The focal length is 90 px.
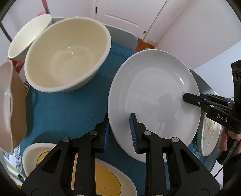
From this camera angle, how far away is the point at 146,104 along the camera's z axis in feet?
0.415

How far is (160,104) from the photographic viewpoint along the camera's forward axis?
5.14 inches

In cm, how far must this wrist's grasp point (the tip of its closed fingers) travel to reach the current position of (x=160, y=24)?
107.6

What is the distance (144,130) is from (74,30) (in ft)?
0.586

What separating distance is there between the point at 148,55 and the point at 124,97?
0.068 metres

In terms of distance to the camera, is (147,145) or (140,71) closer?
(147,145)

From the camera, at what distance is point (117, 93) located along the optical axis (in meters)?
0.106

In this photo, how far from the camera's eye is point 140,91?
126mm

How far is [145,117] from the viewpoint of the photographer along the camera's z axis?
0.123 meters

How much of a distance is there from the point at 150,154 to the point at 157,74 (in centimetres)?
11.7

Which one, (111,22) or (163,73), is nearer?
(163,73)

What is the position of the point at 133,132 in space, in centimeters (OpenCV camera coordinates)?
(1.2, 3.1, 8.0)

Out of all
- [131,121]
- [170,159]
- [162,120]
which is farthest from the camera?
[162,120]

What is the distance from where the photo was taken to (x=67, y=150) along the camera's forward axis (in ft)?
0.174

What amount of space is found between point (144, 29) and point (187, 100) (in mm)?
1107

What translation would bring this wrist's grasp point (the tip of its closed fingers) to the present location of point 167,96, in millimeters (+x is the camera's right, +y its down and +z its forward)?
(76, -39, 3)

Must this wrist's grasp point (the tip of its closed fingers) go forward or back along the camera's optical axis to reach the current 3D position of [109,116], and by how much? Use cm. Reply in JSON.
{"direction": "back", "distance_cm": 3.7}

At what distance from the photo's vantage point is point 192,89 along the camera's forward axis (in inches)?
4.92

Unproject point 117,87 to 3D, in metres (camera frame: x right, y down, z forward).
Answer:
(-0.003, -0.012, 0.106)

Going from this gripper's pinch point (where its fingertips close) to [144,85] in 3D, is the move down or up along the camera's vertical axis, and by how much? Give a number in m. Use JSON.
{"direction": "up", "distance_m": 0.054}

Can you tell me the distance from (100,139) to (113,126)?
26 mm

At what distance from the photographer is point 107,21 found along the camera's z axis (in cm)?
92.2

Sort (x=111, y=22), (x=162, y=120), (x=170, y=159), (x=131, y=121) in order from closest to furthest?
(x=170, y=159), (x=131, y=121), (x=162, y=120), (x=111, y=22)

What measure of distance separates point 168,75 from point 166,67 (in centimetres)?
1.5

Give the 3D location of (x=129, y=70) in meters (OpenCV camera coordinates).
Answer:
(0.011, -0.035, 0.113)

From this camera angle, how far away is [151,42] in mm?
977
